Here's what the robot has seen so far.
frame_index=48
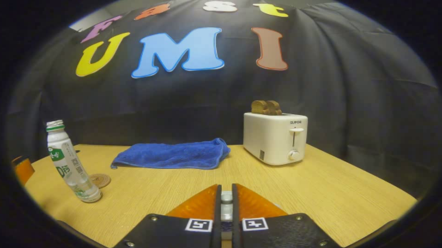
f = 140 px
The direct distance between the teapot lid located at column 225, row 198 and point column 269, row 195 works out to 6.2 in.
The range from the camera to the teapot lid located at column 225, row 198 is 4.3 in.
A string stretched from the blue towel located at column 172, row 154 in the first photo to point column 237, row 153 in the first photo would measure 8.2 in.
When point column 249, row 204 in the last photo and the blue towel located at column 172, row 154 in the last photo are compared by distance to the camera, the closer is point column 249, row 204 in the last photo.
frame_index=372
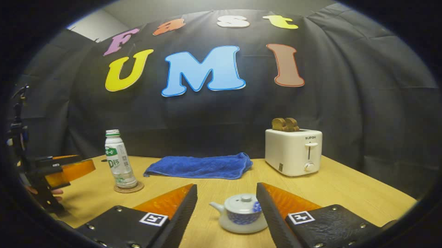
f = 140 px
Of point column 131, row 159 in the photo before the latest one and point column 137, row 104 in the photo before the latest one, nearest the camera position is point column 131, row 159 in the photo before the latest one.
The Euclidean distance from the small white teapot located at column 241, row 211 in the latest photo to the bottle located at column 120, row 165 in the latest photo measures 11.9 in.
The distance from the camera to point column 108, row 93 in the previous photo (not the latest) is 17.2 in.
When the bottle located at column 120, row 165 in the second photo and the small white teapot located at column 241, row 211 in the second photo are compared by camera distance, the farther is the bottle.
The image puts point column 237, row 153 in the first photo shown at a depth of 17.7 in.
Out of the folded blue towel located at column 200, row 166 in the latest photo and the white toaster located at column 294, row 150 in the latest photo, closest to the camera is the white toaster.
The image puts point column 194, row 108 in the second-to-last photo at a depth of 19.7 in.
